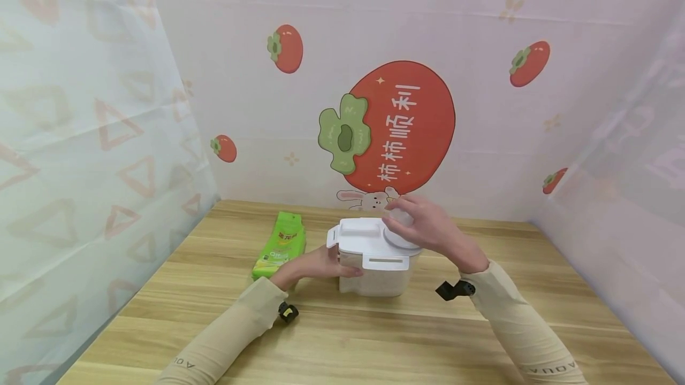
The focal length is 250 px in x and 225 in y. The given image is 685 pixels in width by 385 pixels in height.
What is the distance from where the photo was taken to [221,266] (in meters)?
0.592

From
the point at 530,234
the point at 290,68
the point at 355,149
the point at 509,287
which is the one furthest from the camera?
the point at 530,234

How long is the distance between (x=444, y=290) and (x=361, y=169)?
402 mm

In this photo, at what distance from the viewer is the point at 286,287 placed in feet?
1.487

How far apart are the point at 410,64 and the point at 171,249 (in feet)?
2.523

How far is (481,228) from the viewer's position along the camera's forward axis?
2.474ft

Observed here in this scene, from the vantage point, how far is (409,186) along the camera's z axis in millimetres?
726

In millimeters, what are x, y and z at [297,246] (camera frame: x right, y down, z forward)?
(-116, 150, 624)

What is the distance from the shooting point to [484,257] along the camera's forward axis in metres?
0.379

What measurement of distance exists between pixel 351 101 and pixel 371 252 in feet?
1.263

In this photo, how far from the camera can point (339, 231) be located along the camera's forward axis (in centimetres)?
47.6

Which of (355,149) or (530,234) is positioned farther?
(530,234)

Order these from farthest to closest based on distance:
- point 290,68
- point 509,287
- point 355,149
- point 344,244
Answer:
point 355,149, point 290,68, point 344,244, point 509,287

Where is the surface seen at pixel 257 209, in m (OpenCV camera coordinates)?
(-0.267, 0.059, 0.769)

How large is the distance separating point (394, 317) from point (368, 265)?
0.539 ft

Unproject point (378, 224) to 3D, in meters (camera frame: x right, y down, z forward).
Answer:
(0.069, 0.068, 0.484)

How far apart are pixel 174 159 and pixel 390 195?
1.919 feet

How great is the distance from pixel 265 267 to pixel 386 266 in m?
0.283

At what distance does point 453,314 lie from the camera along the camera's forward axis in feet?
1.638

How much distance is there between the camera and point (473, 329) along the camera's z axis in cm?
47.6

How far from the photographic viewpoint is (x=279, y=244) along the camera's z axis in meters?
0.636

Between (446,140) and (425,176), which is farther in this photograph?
(425,176)

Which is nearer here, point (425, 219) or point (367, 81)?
point (425, 219)
